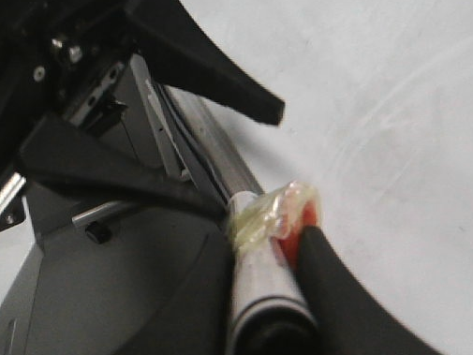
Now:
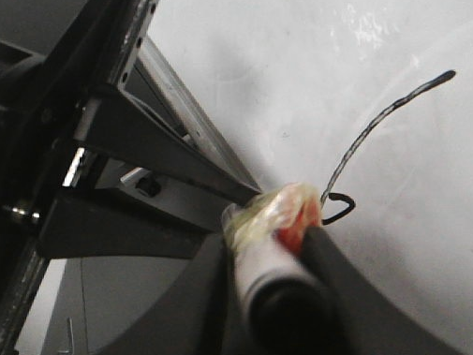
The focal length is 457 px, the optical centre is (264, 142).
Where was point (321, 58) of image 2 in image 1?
[336, 63]
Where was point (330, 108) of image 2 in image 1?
[339, 106]
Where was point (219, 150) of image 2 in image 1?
[221, 145]
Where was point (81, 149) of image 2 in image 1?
moved
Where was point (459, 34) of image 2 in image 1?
[464, 44]
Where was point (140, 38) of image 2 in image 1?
moved
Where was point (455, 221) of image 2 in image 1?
[447, 203]
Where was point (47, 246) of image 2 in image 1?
moved
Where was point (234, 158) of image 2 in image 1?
[236, 152]
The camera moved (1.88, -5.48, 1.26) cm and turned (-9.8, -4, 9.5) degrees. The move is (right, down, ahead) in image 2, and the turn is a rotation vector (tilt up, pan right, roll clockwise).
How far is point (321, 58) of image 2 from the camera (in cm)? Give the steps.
Match in image 1: (336, 63)
Lens distortion: small
With the camera's turn undone = (336, 63) rotated by (9.8, 4, -9.5) degrees = (352, -37)
Parallax in y = -37 - 58 = -95 px
Pixels from centre = -37 - 142 = -179 px
Depth = (focal length * move down - pixels from centre * move ahead) / parallax = (457 * (-5.48) - (-179) * 1.26) / (-95) = (-2504.36 - (-225.54)) / (-95) = -2278.82 / (-95) = 24.0 cm
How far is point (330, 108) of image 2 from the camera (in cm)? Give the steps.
Match in image 1: (339, 106)
Lens distortion: small
With the camera's turn undone = (339, 106) rotated by (9.8, 4, -9.5) degrees = (361, 9)
Parallax in y = 9 - 108 = -99 px
Pixels from centre = 9 - 142 = -133 px
Depth = (focal length * move down - pixels from centre * move ahead) / parallax = (457 * (-5.48) - (-133) * 1.26) / (-99) = (-2504.36 - (-167.58)) / (-99) = -2336.78 / (-99) = 23.6 cm
